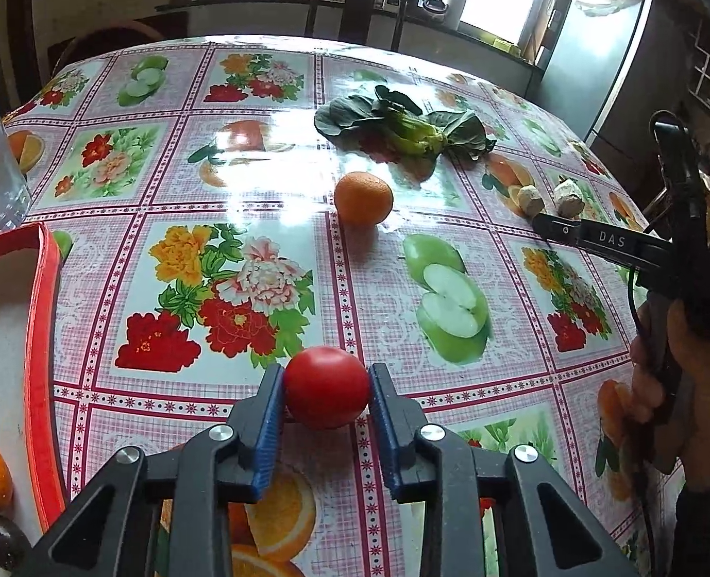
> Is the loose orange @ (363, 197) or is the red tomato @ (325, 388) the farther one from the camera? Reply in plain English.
Comparing the loose orange @ (363, 197) with the red tomato @ (325, 388), the object at greater depth is the loose orange.
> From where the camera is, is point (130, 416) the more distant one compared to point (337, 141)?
no
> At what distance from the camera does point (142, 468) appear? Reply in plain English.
The estimated depth of point (142, 468) from the camera is 56 millimeters.
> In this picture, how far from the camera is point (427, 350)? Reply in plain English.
The picture puts point (427, 350) at a depth of 154 millimeters.
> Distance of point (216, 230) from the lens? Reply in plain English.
The distance between the camera and point (216, 230) comes out to 168 millimeters.
